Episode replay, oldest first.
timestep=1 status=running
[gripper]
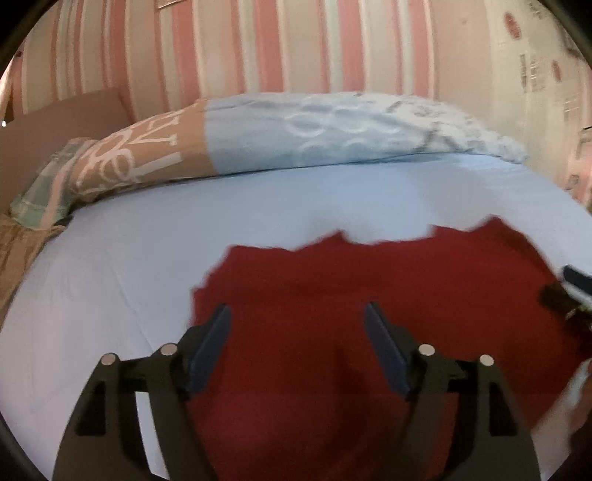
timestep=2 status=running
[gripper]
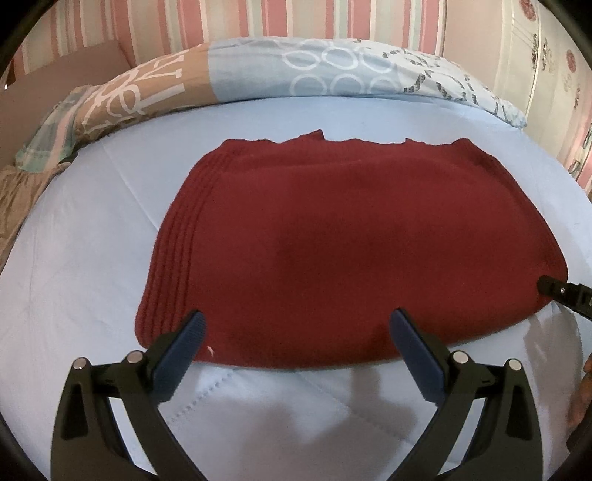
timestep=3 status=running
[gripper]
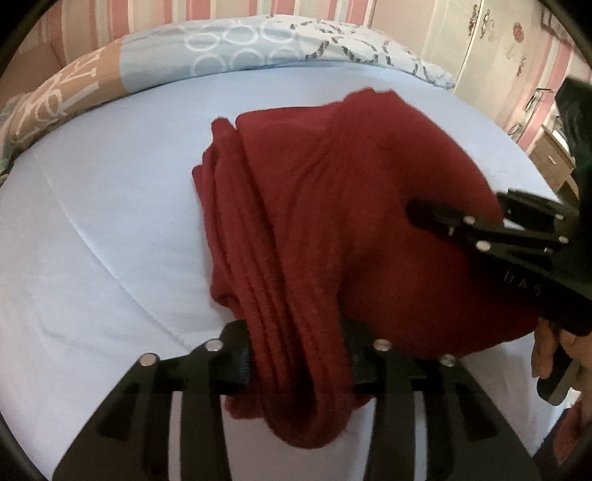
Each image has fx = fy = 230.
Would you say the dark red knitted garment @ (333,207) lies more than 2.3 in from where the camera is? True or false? true
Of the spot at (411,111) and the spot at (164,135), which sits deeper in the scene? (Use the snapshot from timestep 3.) The spot at (164,135) is farther.
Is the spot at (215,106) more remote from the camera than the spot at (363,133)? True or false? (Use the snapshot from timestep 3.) true
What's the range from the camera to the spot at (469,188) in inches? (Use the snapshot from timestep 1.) About 15.5 in.
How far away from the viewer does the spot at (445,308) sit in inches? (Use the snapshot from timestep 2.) Looks like 4.7 in.
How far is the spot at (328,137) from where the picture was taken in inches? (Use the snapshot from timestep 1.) Close to 18.7 in.
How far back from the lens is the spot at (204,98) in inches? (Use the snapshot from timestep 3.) I'd estimate 13.2 in.
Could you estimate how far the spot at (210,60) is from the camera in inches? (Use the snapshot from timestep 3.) Approximately 15.9 in.
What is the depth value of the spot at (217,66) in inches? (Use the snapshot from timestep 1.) Somewhere near 40.6 in.
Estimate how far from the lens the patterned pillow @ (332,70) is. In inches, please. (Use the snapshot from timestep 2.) Estimated at 17.3 in.
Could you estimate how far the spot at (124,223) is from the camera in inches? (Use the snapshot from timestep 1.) About 15.0 in.
